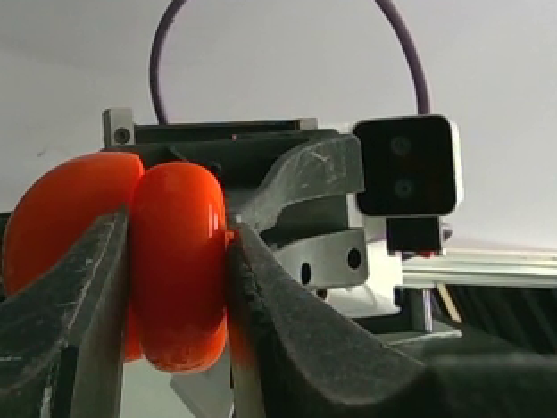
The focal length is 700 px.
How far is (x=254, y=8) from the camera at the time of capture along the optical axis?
70.7cm

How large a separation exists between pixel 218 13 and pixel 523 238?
57.9 centimetres

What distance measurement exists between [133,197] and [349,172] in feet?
0.47

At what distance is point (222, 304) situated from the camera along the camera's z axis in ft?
0.46

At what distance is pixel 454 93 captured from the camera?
83.6cm

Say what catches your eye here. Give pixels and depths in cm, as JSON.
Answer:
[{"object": "red charging case", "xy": [179, 272], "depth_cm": 13.4}]

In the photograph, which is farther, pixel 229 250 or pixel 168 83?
pixel 168 83

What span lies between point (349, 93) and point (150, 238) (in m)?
0.69

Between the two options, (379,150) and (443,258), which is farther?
(443,258)

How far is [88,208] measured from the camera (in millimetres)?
145

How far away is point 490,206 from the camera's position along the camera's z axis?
983 mm

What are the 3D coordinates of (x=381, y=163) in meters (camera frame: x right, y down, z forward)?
(0.043, -0.020, 0.305)

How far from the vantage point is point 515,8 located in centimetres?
76.7

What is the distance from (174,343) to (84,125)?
0.68m

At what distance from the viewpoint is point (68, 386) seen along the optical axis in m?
0.07

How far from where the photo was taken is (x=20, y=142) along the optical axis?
2.541 feet

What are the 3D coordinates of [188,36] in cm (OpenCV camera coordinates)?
(-9.4, -18.0, 71.5)

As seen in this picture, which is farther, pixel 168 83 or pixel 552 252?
pixel 552 252
